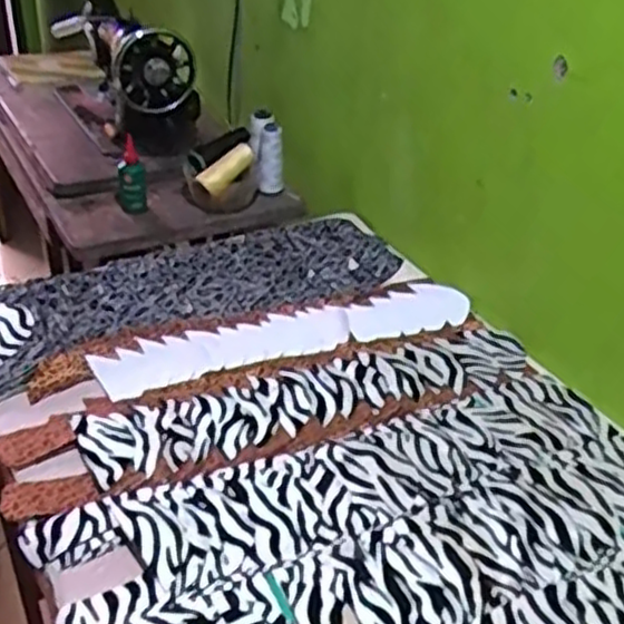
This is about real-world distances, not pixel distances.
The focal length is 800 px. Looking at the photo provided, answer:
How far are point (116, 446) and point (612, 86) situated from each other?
24.33 inches

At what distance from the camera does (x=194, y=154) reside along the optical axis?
1357 millimetres

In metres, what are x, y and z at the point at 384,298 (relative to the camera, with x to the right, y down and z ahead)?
(0.101, -0.019, 1.109)

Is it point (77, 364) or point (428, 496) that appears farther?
point (77, 364)

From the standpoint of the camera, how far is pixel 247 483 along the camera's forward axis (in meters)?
0.786

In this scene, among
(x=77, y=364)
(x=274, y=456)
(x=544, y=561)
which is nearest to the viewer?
(x=544, y=561)

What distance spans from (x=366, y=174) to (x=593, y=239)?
492mm

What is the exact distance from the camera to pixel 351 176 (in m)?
1.309

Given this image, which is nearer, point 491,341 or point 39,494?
point 39,494

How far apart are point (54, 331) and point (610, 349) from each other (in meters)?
0.647

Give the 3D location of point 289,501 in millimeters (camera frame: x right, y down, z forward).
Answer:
(-22, 183, 768)

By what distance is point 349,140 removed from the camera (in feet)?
4.275

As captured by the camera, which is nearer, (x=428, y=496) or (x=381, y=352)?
(x=428, y=496)

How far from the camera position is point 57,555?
703 mm

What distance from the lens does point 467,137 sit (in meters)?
1.044

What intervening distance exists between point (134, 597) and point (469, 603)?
0.925ft

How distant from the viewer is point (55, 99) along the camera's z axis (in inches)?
61.26

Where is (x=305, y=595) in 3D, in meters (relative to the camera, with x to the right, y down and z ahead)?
(-0.005, 0.240, 0.673)

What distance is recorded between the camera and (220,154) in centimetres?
135.4

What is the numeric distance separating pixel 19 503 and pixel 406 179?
0.721 metres

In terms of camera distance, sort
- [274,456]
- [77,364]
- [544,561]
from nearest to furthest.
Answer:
[544,561], [274,456], [77,364]

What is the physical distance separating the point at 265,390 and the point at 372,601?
30.6 centimetres

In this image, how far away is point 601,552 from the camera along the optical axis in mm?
725
